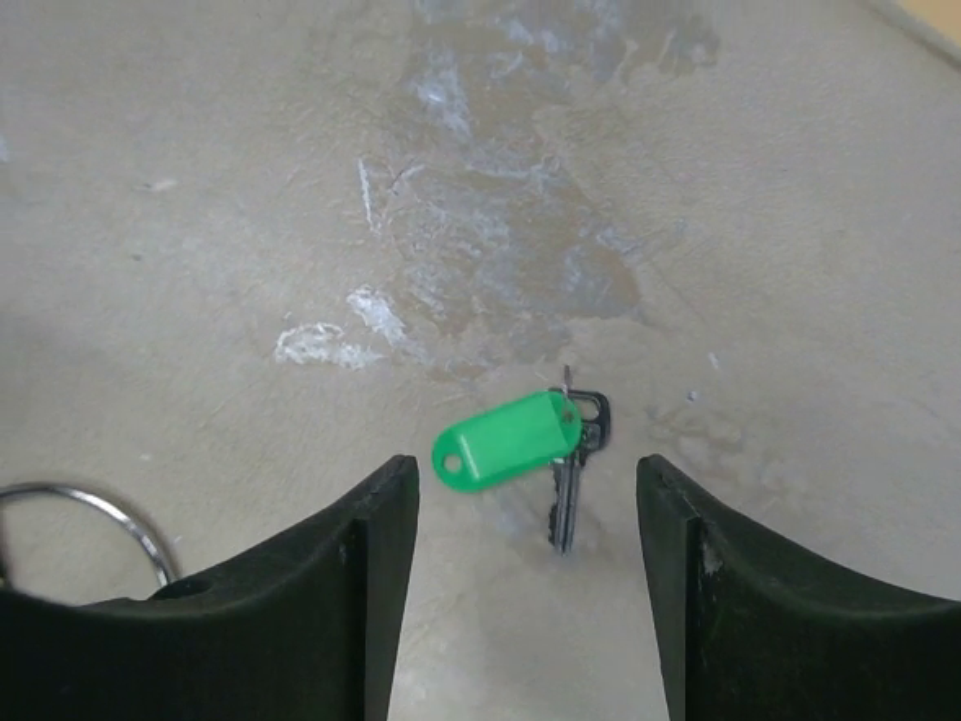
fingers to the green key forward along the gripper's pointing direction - 0.04 m
